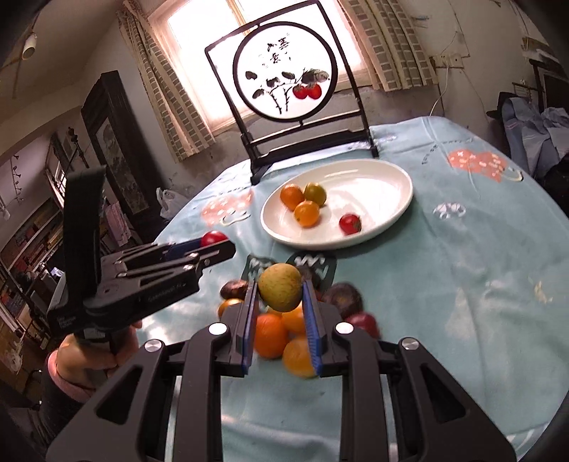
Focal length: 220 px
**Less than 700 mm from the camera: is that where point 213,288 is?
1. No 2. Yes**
2

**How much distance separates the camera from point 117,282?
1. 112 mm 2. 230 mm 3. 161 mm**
1

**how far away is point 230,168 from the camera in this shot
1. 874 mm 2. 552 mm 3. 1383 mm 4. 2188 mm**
1

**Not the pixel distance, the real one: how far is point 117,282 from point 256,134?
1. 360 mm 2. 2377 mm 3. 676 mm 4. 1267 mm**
4

